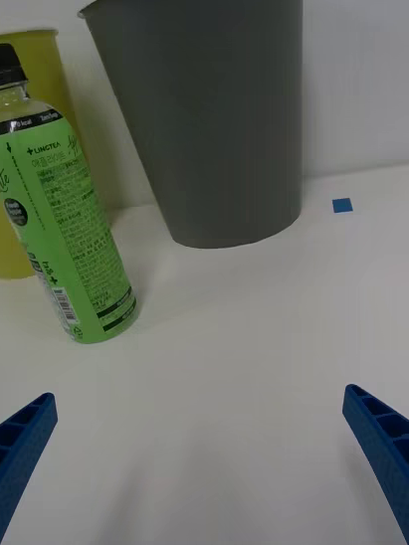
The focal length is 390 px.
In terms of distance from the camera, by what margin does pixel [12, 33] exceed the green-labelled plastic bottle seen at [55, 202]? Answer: Around 10.0 cm deeper.
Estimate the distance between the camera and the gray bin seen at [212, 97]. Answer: 32.7 cm, roughly.
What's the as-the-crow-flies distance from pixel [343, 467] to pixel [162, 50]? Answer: It comes to 31.2 cm.
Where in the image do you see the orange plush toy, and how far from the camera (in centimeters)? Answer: I can't find the orange plush toy in this picture.
